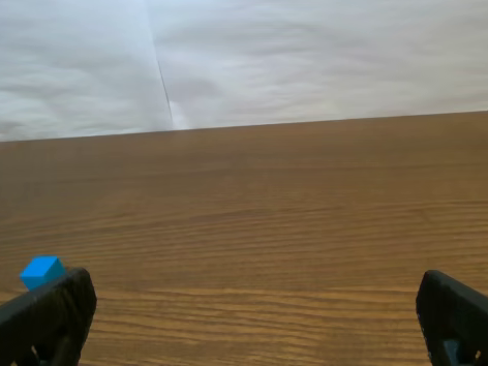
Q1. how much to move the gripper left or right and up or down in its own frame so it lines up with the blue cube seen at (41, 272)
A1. Left 21.2 cm; down 15.9 cm

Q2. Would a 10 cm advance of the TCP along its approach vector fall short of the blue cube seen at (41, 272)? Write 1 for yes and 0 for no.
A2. 1

